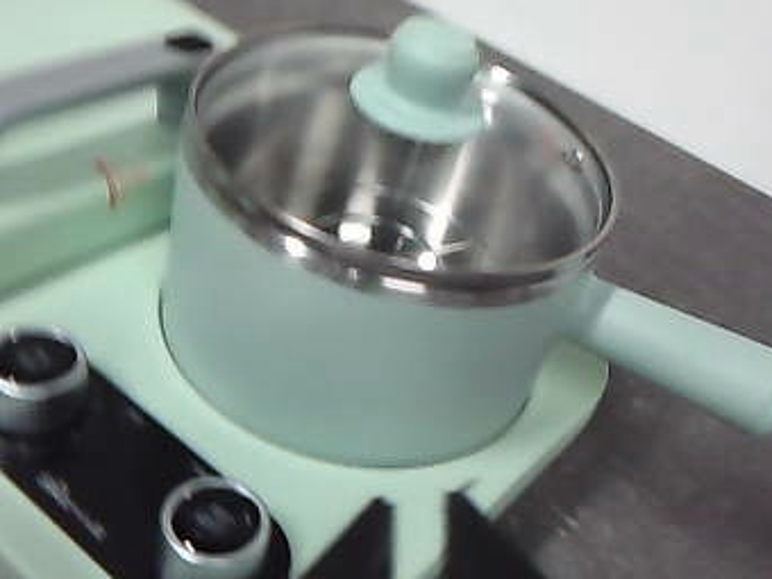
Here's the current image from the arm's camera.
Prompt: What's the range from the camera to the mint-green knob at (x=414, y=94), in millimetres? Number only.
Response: 340

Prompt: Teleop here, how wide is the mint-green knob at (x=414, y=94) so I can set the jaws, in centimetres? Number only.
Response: 4.1

